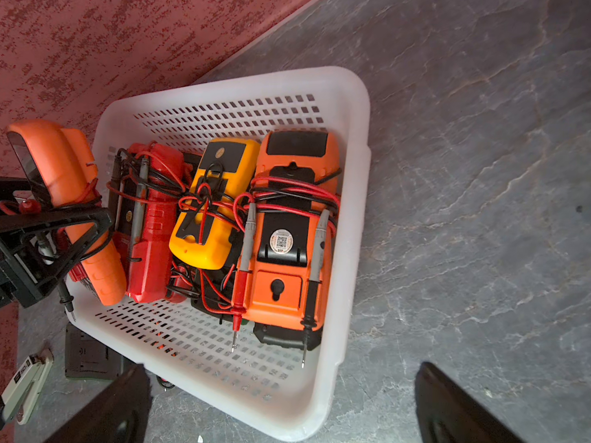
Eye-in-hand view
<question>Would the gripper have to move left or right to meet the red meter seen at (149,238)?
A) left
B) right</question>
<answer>A) left</answer>
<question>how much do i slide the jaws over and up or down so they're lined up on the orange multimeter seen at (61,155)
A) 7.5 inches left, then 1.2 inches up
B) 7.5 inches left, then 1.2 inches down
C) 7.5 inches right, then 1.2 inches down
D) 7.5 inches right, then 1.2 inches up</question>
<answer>A) 7.5 inches left, then 1.2 inches up</answer>
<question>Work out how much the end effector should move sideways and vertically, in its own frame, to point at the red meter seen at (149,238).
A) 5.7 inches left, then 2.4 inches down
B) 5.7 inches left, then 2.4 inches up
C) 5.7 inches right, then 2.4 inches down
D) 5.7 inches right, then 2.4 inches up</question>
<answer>A) 5.7 inches left, then 2.4 inches down</answer>
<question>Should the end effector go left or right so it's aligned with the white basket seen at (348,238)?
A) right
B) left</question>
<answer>A) right</answer>
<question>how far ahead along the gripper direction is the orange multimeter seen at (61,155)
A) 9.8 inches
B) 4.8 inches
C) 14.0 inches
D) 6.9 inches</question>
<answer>D) 6.9 inches</answer>
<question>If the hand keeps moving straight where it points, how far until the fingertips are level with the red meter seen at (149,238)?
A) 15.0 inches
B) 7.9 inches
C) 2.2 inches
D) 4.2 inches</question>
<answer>B) 7.9 inches</answer>
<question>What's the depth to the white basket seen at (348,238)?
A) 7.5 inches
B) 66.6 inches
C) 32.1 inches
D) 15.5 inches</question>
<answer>A) 7.5 inches</answer>
